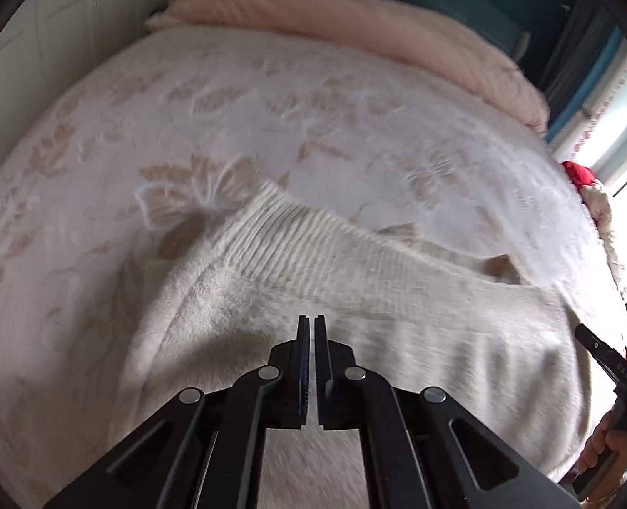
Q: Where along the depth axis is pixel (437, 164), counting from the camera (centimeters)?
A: 29.1 centimetres
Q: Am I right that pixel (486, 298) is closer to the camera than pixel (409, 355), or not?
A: no
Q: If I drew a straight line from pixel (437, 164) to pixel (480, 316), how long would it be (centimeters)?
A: 20.7 centimetres
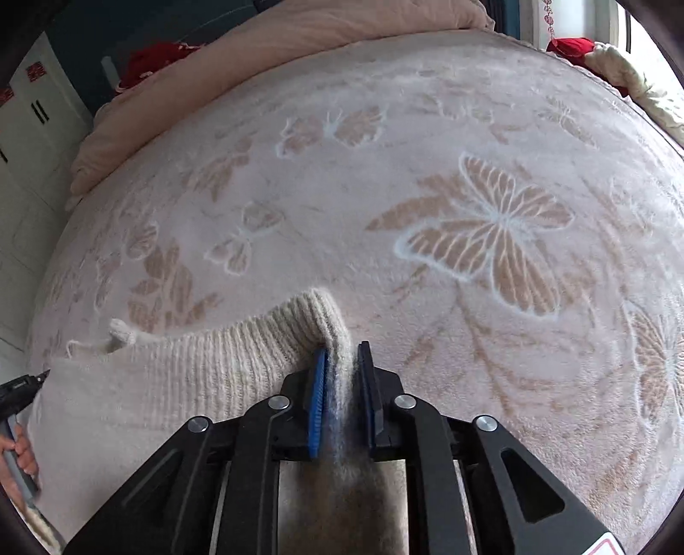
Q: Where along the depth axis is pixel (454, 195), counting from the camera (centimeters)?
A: 16.5 centimetres
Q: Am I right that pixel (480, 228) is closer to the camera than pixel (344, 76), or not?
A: yes
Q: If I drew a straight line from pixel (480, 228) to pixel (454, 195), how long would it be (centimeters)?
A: 3.3 centimetres
